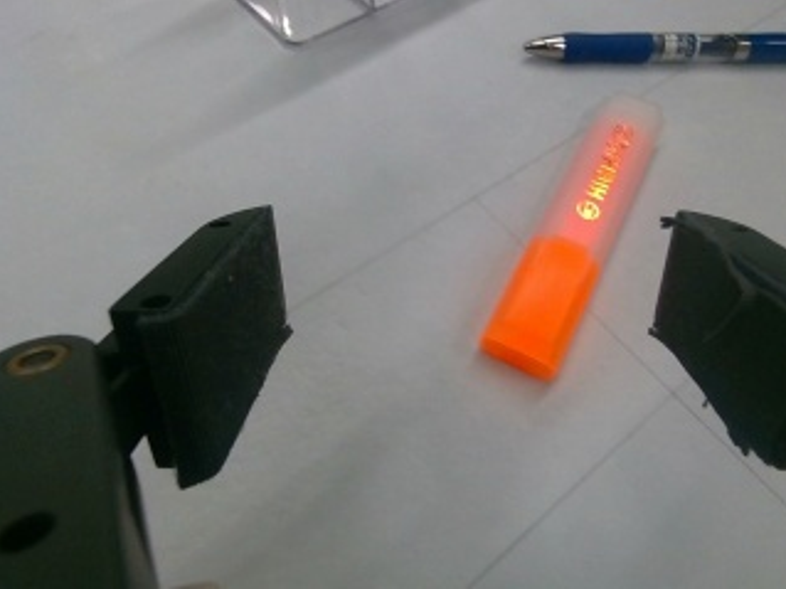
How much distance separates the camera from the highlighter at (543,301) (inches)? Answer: The highlighter at (543,301) sits about 6in away.
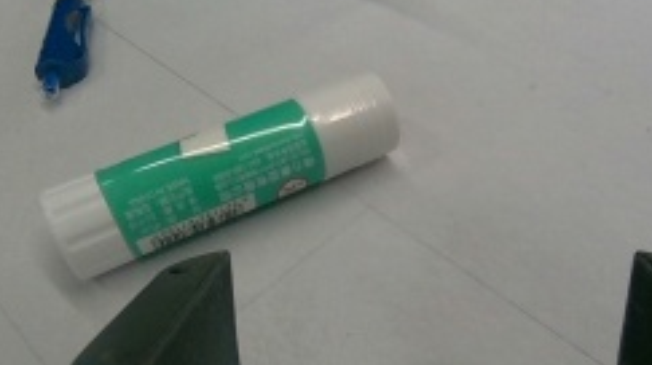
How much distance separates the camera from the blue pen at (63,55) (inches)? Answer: The blue pen at (63,55) sits about 8in away.
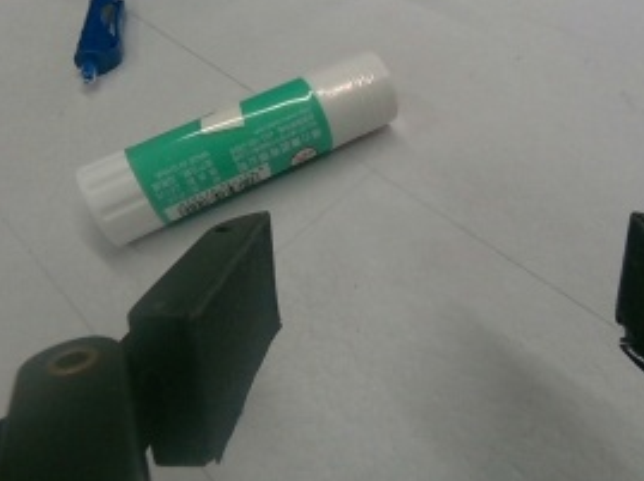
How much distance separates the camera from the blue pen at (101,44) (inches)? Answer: The blue pen at (101,44) sits about 8in away.
